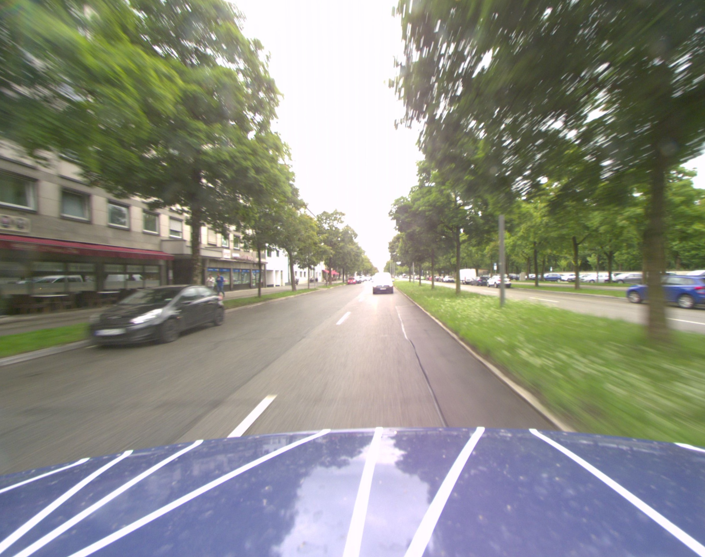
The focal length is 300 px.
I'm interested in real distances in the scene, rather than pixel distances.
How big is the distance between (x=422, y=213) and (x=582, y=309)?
342 inches

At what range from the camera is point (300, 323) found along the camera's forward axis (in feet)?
36.9

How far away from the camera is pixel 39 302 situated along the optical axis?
44.9 ft

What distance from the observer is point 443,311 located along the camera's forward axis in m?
10.2

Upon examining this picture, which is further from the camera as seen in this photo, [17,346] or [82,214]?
[82,214]

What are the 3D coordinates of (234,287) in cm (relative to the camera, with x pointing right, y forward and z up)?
(-1137, 3083, -92)

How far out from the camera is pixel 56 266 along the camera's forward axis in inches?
574

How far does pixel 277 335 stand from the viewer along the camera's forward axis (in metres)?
9.06

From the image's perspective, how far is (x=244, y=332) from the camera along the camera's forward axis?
983cm

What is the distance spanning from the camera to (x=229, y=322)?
12.4 meters

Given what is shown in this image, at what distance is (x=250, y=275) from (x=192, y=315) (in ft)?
86.9

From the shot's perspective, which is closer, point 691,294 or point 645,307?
point 645,307

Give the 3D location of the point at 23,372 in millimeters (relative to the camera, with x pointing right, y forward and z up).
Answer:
(-6462, 6631, -1863)

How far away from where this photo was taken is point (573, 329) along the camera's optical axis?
6997 millimetres

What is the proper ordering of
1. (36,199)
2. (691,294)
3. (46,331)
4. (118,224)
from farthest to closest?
(118,224) > (36,199) > (691,294) > (46,331)

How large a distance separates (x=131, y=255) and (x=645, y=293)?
2070 cm

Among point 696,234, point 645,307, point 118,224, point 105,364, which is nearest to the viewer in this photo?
point 645,307

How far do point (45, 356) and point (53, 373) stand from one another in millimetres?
1501

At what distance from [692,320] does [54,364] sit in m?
18.9

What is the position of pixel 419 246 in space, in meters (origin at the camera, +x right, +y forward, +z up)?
(4.34, 18.67, 2.01)

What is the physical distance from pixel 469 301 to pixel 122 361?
1199cm

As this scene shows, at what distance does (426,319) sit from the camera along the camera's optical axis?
35.5 feet

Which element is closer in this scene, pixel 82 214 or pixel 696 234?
pixel 82 214
